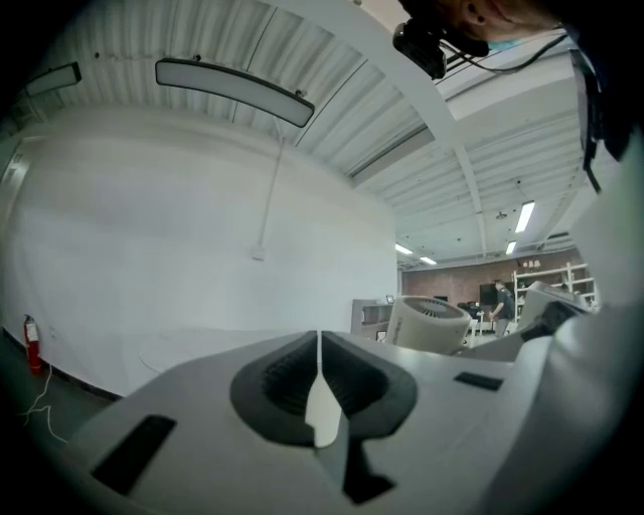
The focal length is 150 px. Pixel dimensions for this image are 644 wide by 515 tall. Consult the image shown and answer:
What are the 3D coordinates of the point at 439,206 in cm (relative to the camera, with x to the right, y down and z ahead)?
(210.3, -92.6, 227.3)

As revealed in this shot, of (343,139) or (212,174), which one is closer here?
(212,174)

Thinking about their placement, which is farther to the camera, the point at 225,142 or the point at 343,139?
the point at 343,139

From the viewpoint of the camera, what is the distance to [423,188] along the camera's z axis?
192.7cm

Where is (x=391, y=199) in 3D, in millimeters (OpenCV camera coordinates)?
(1162, -979, 2330)

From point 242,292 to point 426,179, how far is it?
2538 millimetres

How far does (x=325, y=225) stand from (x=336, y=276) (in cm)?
52.8

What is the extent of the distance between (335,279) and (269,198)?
983mm

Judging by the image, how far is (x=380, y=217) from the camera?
86.35 inches

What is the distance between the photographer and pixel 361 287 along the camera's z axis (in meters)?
1.718

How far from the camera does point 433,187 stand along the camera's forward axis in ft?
6.081

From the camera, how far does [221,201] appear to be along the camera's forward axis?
3.285 ft

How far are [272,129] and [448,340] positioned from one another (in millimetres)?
1908

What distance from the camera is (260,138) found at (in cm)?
124.1

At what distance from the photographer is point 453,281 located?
480.2 cm

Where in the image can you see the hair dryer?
(428, 323)

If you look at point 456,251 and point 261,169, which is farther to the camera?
point 456,251

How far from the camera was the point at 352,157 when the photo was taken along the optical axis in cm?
158.9
